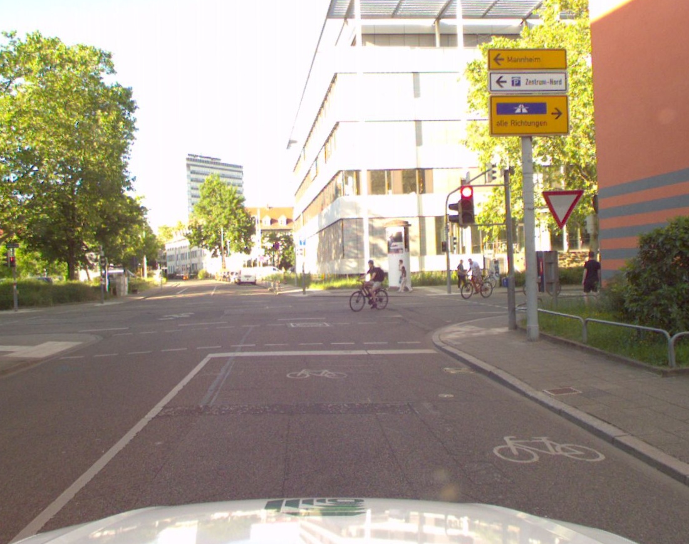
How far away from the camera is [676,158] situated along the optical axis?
1451cm

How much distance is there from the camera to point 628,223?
16363 millimetres

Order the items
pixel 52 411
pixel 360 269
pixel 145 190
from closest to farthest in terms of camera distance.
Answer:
pixel 52 411 < pixel 360 269 < pixel 145 190

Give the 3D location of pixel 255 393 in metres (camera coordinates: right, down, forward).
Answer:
(-1.15, 1.52, 7.64)

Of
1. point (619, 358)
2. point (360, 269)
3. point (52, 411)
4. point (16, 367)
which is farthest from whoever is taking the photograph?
point (360, 269)

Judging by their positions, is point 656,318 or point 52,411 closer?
point 52,411

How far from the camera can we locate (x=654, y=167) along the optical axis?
1530cm

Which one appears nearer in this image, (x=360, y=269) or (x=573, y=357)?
(x=573, y=357)

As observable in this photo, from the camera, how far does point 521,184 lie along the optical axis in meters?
33.6

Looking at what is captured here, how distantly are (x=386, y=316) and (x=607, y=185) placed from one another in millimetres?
7157

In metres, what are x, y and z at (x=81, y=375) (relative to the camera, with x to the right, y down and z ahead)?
(-4.32, 1.67, 9.65)

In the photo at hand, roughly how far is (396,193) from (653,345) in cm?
3970

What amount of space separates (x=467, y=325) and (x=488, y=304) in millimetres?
7153

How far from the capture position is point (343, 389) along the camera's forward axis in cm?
790

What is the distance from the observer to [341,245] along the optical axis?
159ft

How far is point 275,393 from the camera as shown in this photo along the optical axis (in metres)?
7.62

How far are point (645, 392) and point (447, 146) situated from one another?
4308 cm

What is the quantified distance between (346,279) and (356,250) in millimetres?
3861

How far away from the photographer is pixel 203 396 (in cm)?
749

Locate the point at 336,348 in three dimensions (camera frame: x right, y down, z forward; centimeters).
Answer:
(-20, 147, 1177)

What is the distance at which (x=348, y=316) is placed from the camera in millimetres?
19100

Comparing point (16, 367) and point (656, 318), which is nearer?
point (656, 318)

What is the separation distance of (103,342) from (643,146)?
561 inches
